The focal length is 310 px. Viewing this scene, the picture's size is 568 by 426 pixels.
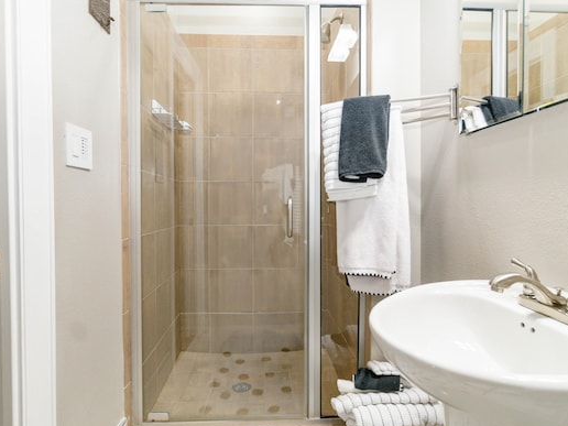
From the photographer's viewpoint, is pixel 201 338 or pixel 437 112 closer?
pixel 437 112

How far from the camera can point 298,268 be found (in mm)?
1427

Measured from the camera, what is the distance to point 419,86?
1.36m

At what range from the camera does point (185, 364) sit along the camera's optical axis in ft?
4.89

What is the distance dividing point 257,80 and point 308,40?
29cm

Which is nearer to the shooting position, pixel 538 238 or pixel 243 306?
pixel 538 238

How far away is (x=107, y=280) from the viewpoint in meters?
1.10

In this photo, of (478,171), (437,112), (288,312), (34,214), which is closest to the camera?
(34,214)

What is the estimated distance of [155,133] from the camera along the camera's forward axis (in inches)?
55.8

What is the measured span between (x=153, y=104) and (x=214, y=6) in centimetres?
50

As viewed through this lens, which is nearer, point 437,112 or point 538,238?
point 538,238

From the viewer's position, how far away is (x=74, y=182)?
0.90m

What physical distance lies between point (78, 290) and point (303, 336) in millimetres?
922

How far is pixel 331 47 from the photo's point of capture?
1.37 metres

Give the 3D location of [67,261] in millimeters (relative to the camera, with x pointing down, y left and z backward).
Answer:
(140, 624, -875)

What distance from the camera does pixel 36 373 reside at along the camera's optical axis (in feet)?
2.51

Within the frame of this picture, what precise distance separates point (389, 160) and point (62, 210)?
1.07 metres

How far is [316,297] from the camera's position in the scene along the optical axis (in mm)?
1378

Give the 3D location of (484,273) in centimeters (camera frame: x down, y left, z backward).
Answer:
(19, -63, -99)

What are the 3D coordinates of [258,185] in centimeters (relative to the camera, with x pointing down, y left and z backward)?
(-13, 13, -149)

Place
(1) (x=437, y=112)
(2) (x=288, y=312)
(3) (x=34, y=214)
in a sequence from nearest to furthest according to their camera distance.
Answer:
1. (3) (x=34, y=214)
2. (1) (x=437, y=112)
3. (2) (x=288, y=312)

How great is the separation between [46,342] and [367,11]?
5.42 ft

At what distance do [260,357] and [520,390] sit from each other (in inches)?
50.7
